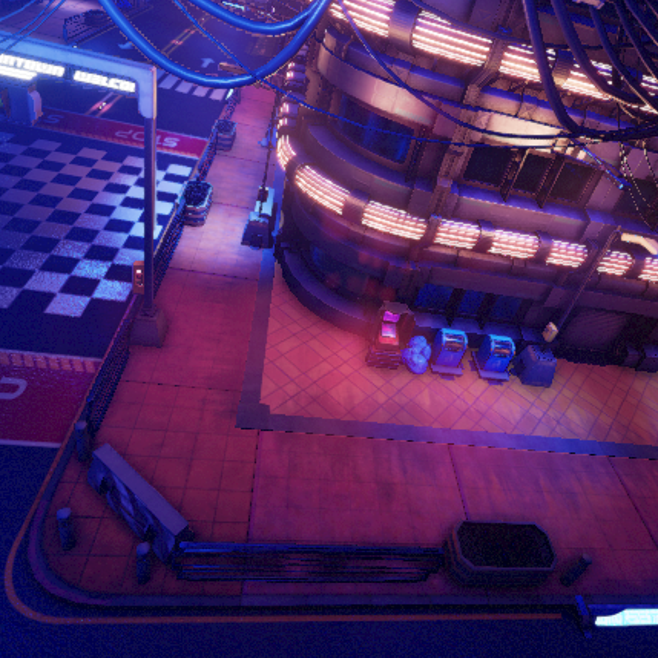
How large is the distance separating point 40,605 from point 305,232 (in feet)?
34.6

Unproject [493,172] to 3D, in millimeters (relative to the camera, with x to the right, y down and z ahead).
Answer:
(4672, -4461, 13135)

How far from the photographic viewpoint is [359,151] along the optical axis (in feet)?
43.3

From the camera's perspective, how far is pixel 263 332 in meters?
15.3

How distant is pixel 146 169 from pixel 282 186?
12559 millimetres

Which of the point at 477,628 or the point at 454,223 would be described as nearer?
the point at 477,628

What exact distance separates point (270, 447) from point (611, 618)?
8.35m

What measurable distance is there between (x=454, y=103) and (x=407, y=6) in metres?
2.45

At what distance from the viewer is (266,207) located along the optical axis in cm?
1958

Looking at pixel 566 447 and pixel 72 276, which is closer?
pixel 566 447

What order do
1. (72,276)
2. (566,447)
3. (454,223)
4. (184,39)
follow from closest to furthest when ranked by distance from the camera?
(454,223) → (566,447) → (72,276) → (184,39)

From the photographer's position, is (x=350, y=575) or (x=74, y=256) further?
(x=74, y=256)

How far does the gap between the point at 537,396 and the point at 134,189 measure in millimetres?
17328

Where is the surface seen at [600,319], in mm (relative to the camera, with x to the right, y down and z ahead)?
(9743, -362, 16804)

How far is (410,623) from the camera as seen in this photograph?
10.2 meters

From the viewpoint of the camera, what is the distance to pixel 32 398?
1245 centimetres

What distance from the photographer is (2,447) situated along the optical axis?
37.6 ft

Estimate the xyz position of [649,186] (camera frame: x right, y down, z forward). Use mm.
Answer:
(9616, -4275, 13481)

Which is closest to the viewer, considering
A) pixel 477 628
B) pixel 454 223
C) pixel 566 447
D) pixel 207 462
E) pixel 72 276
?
pixel 477 628

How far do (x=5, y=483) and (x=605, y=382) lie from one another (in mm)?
17147

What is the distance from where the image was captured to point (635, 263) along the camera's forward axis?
13733 mm

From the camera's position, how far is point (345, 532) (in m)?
11.1

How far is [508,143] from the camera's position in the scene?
11861 mm
